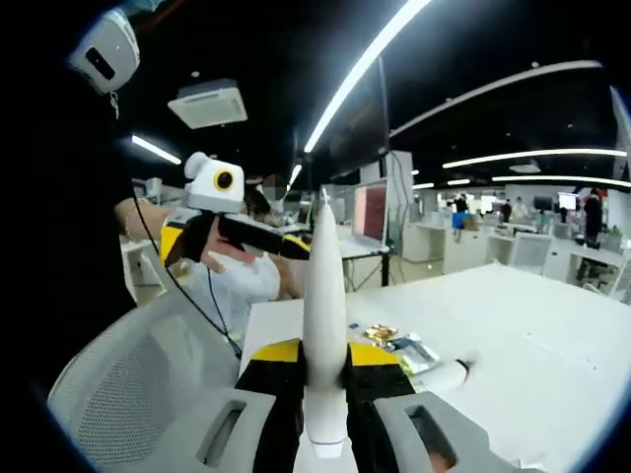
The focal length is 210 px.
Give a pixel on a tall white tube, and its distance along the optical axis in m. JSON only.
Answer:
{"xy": [324, 287], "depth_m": 0.097}

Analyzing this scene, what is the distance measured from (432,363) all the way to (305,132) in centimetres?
437.7

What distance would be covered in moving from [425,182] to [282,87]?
4532 mm

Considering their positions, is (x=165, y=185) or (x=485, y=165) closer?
(x=485, y=165)

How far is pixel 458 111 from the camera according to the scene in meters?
2.44

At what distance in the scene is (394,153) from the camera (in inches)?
179.53

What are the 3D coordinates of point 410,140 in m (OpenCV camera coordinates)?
(1.925, -2.437, 4.122)

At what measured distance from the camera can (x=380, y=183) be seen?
714mm

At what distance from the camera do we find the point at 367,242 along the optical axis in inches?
31.33

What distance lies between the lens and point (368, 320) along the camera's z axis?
1.596 ft

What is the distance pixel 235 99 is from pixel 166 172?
4.26 meters

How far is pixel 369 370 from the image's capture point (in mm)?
76

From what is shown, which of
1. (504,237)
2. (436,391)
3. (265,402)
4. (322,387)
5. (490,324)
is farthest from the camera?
(504,237)

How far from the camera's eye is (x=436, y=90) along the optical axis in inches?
81.79

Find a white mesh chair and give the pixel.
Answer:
(139, 383)

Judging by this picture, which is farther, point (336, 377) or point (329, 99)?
point (329, 99)

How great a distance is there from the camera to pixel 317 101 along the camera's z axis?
268.0cm

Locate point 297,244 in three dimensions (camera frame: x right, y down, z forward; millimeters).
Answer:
(-37, -1, 251)

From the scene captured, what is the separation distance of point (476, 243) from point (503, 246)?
39.4 centimetres
